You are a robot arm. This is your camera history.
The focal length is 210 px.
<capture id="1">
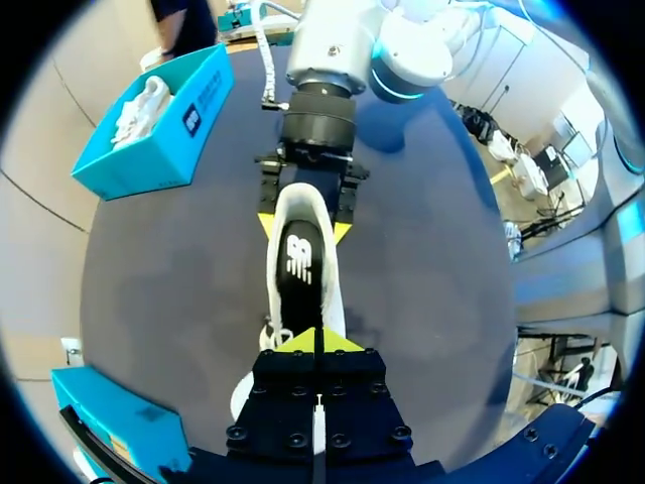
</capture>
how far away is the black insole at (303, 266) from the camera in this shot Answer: ~25.3 centimetres.
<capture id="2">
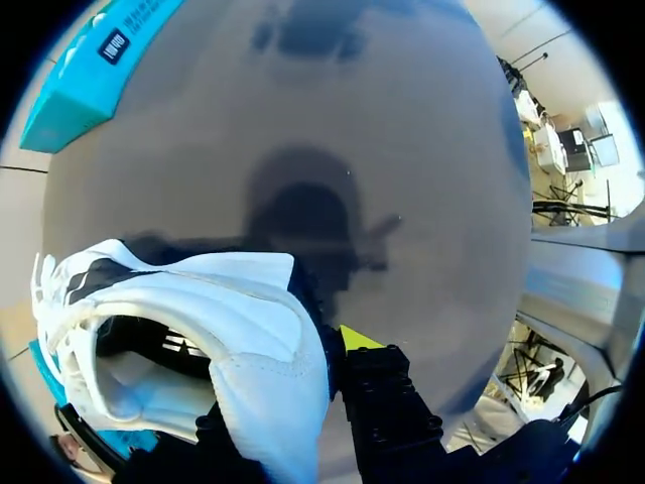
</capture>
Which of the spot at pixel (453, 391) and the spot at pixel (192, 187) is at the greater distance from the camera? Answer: The spot at pixel (453, 391).
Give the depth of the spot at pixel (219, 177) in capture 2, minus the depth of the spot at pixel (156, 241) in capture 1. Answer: -12.0 centimetres.
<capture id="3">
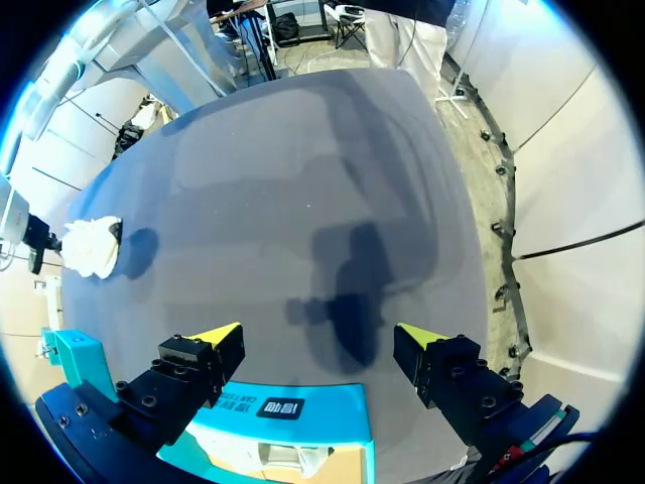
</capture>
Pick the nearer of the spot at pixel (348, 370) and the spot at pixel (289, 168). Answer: The spot at pixel (348, 370).
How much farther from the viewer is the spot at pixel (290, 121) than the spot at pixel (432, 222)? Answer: ~5.9 centimetres.
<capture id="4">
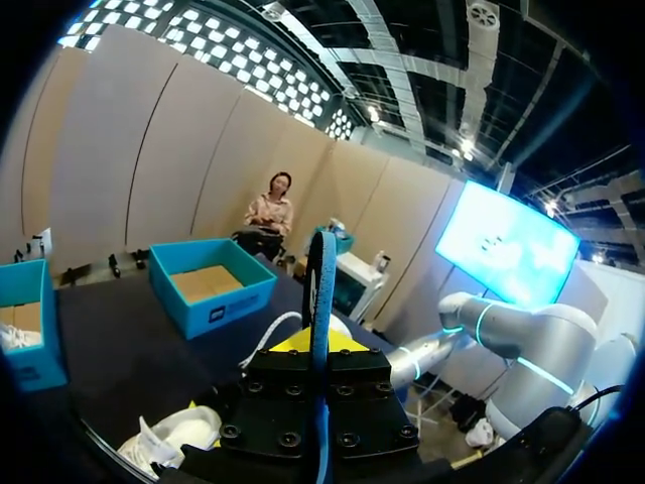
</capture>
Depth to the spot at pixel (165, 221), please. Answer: ~166.2 centimetres.
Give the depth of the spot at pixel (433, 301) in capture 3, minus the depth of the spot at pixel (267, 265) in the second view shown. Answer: 17.1 centimetres.
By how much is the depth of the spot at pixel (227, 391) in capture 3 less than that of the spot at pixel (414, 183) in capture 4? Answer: 168.6 centimetres.
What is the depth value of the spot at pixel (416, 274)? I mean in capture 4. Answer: ~191.3 centimetres.
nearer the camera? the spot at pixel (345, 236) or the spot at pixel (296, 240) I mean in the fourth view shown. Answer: The spot at pixel (345, 236).
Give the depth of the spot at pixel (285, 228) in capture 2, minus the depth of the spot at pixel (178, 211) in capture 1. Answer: -12.8 centimetres.
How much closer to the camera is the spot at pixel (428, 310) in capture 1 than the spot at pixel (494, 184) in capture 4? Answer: 429.8 centimetres.
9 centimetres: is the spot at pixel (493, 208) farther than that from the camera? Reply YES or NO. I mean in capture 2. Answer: YES.
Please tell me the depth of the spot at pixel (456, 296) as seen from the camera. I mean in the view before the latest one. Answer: ~28.5 centimetres.
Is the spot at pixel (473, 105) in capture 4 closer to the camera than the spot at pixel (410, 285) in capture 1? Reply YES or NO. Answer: NO.
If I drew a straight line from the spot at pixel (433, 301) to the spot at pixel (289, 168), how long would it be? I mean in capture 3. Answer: ~32.2 centimetres.
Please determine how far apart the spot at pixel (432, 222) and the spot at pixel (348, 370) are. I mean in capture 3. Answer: ~26.8 centimetres.
